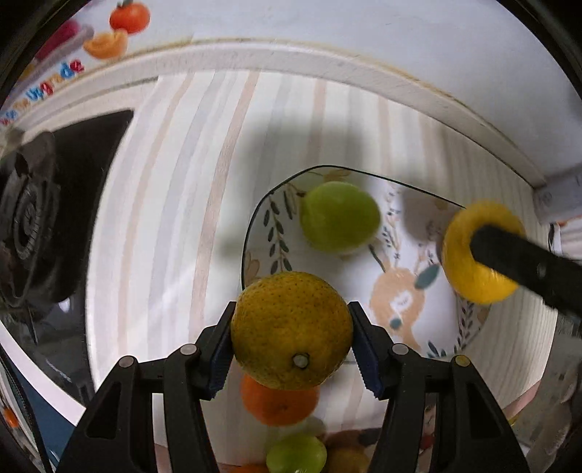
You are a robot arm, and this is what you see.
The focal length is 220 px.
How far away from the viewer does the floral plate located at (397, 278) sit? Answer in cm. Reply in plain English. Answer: The floral plate located at (397, 278) sits 19.3 centimetres from the camera.
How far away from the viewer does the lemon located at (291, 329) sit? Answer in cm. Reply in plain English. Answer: The lemon located at (291, 329) sits 7.8 centimetres from the camera.
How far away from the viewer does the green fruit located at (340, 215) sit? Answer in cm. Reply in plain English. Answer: The green fruit located at (340, 215) sits 14.2 centimetres from the camera.
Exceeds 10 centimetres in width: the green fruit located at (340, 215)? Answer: No.
